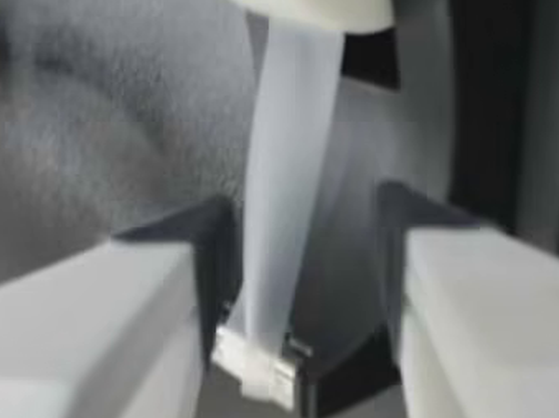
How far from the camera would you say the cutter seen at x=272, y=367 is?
About 182 millimetres.

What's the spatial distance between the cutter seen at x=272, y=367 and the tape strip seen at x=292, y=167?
About 35 millimetres.

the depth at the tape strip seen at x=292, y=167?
About 178 millimetres.

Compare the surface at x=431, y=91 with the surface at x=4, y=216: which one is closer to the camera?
The surface at x=431, y=91.

